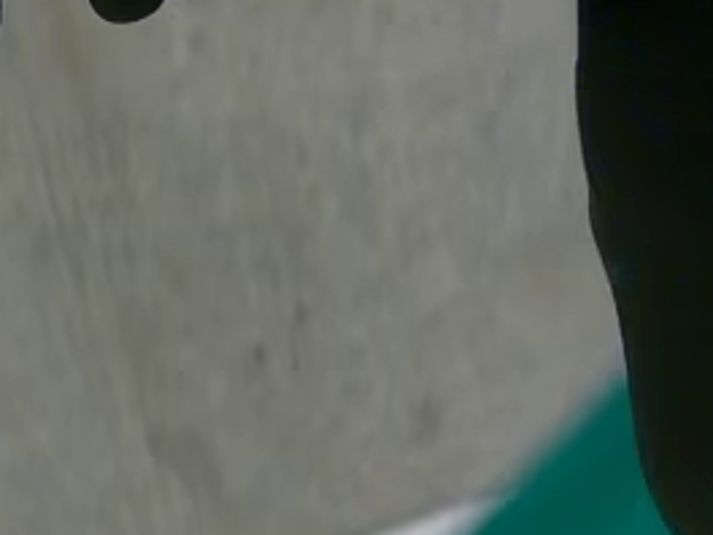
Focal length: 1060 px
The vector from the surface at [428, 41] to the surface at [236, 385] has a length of 27.2 centimeters.
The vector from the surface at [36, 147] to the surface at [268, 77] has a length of 16.3 centimeters.
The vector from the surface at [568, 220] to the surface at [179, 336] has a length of 31.4 centimeters.
